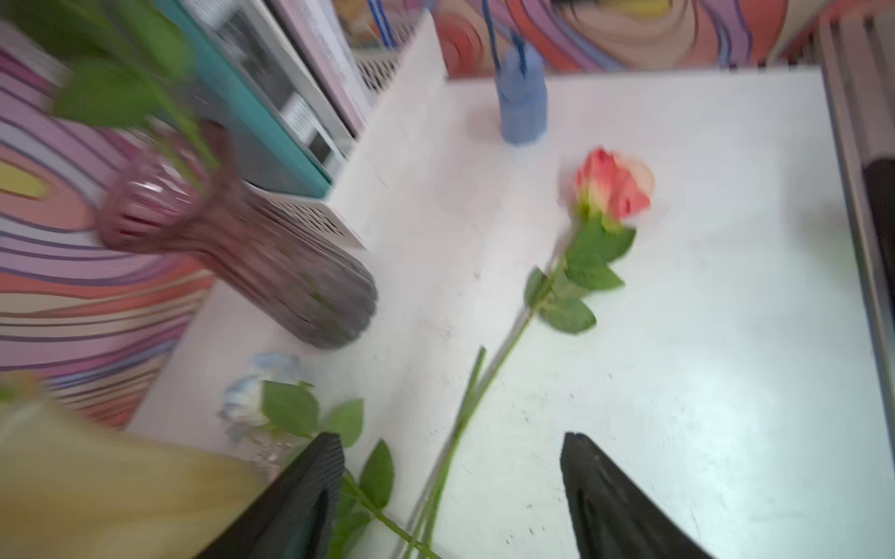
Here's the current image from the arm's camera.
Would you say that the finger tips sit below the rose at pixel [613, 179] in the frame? yes
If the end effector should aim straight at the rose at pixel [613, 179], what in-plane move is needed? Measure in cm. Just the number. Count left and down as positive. (-16.0, -2.8)
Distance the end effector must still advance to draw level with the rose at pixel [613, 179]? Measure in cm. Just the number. 24.8
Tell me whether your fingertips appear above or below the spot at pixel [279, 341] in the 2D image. below
